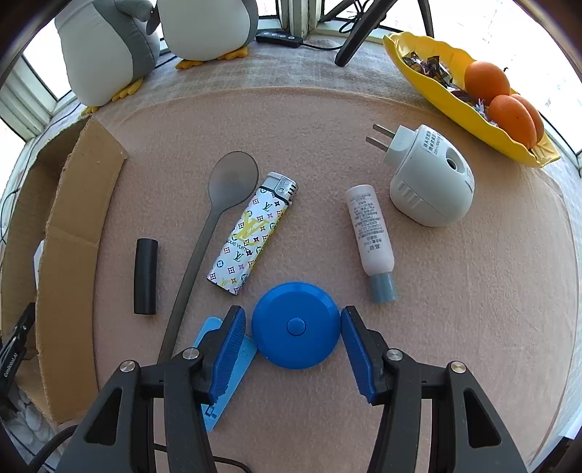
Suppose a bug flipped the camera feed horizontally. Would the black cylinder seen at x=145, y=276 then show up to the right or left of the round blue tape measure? right
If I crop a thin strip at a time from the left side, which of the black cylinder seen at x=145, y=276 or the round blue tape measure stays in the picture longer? the round blue tape measure
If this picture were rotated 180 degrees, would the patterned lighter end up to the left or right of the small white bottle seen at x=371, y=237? right
